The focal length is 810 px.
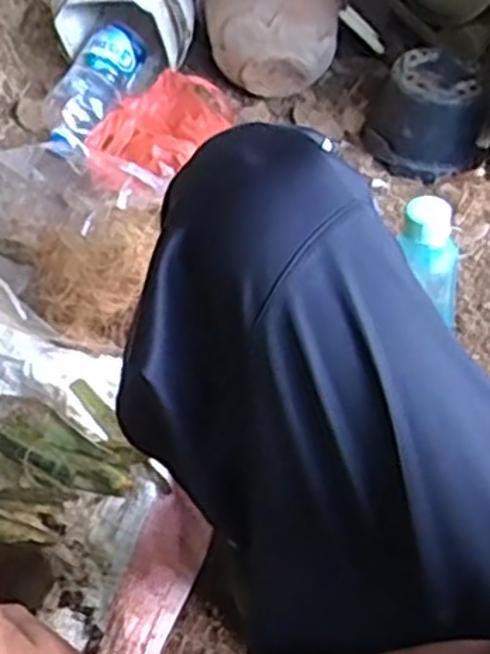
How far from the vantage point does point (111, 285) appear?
88.2 cm

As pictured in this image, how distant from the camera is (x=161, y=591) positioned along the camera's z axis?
79.2cm

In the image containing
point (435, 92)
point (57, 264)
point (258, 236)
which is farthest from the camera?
point (435, 92)

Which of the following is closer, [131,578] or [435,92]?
[131,578]

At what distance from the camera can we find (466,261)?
41.81 inches

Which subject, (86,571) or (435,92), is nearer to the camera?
(86,571)

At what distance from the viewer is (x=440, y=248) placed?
836 mm

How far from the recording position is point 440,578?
0.427m

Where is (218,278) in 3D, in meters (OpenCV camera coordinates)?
(-0.012, -0.024, 0.403)

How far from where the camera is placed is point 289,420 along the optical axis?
424mm

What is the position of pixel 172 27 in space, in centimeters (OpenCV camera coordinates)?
(-10.2, -42.8, 119.4)

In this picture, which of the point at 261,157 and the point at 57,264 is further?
the point at 57,264

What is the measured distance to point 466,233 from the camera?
1080 mm

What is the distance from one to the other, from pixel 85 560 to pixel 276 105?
0.741 meters

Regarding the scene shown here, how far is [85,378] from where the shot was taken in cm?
90.1

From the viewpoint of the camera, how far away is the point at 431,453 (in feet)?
1.358

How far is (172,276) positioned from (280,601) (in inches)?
8.16

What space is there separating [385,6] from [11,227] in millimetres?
706

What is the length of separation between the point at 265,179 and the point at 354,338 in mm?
89

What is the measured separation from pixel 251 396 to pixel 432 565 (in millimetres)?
134

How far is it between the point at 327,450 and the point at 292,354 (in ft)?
0.184

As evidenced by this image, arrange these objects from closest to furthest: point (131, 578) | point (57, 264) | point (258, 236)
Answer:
point (258, 236)
point (131, 578)
point (57, 264)

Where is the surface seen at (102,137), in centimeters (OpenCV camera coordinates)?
(-19.6, -26.3, 116.2)
